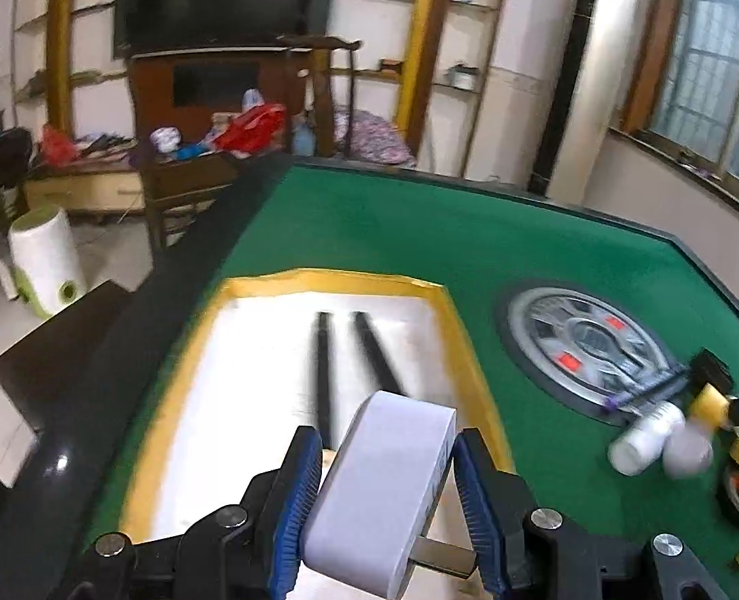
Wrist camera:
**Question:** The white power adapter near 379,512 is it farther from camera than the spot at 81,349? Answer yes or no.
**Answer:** No.

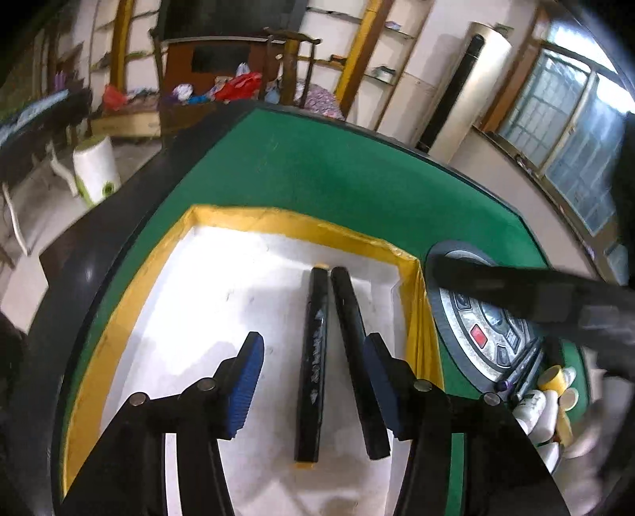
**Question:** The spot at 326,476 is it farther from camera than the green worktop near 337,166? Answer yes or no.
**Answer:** No.

